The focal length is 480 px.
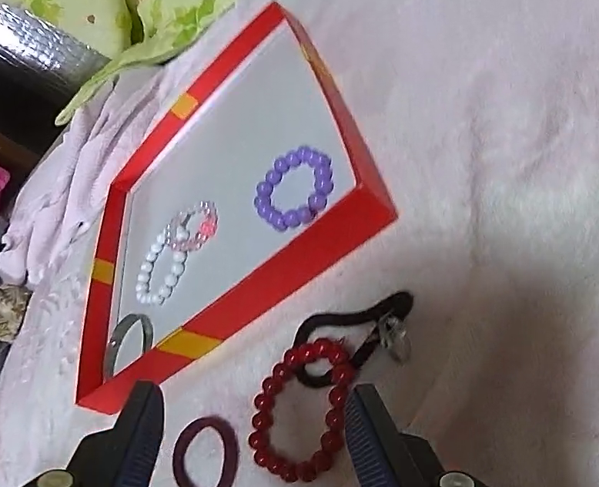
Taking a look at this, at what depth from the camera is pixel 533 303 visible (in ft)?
0.500

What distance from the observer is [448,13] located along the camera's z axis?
260mm

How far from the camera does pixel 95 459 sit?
0.083 metres

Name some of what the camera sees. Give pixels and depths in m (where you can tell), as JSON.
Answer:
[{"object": "red bead bracelet", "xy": [303, 411]}, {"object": "shallow red box", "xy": [279, 296], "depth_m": 0.240}, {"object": "maroon ring", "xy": [207, 459]}, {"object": "small pink bracelet", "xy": [195, 224]}, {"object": "black hair tie", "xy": [356, 334]}, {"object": "silver bangle", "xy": [130, 338]}]

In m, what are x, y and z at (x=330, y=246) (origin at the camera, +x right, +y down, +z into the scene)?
(0.015, 0.001, 0.220)

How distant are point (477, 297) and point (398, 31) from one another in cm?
19.7

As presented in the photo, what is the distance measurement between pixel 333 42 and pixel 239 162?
0.117 metres

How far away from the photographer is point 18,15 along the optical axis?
0.876 meters

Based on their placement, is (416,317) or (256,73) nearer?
(416,317)

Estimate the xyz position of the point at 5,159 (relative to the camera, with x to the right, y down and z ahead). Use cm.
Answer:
(-66.5, -20.2, 92.1)

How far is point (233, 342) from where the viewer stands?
0.842ft

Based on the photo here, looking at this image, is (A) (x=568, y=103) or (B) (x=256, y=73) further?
(B) (x=256, y=73)

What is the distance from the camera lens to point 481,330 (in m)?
0.162

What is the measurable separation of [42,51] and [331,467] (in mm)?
1155

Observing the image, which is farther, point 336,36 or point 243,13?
point 243,13

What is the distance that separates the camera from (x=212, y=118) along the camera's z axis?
16.37 inches

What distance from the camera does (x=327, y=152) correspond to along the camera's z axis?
0.882 ft

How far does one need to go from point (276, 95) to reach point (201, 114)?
121 millimetres
